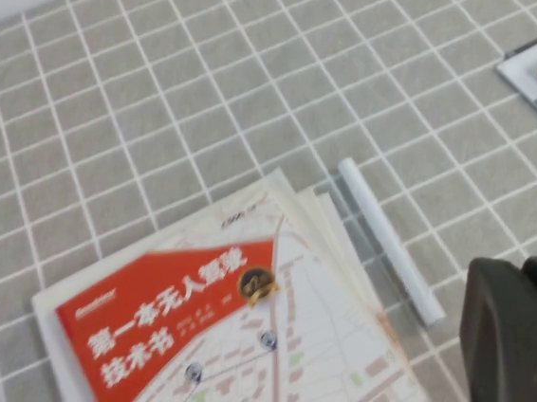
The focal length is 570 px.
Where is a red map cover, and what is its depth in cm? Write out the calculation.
Pixel: (127, 325)
Edges: (81, 362), (273, 244)
Apparent span = sqrt((273 - 81)^2 + (362 - 244)^2) = 225 px
Real span: about 14.8 cm
Depth = focal length * real span / apparent span = 570 * 14.8 / 225 = 37.5 cm
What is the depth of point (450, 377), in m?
0.382
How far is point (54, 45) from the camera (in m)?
0.575
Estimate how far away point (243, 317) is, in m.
0.382
